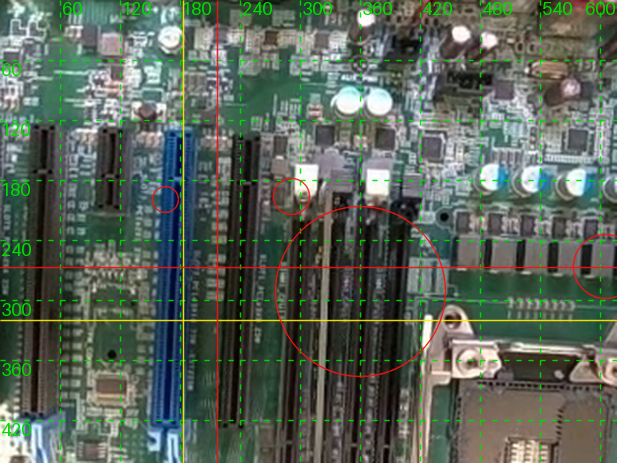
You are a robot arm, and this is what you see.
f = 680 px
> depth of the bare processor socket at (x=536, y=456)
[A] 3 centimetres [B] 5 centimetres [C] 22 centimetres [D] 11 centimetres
C
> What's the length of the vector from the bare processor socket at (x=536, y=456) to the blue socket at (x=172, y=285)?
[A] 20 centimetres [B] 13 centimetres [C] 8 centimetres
B
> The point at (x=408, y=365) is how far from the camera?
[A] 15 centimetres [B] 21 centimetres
B
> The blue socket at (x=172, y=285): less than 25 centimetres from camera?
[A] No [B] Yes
B
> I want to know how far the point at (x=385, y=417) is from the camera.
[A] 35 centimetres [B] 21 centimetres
B
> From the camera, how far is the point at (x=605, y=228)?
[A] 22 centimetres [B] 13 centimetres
A
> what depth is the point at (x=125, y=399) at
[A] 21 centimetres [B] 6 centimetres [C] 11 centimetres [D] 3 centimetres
A
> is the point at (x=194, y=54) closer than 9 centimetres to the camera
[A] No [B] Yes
A
